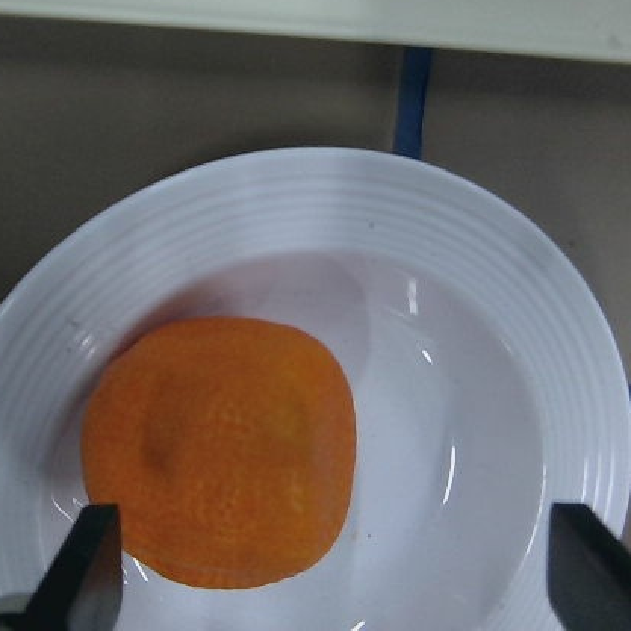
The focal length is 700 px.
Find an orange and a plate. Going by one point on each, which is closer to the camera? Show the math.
Orange: pixel (220, 430), depth ≈ 19.5 cm
Plate: pixel (469, 336), depth ≈ 24.8 cm
Depths: 19.5 < 24.8
Closer: orange
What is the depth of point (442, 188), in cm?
22.6
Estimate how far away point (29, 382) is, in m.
0.210
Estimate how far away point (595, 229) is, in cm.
27.9
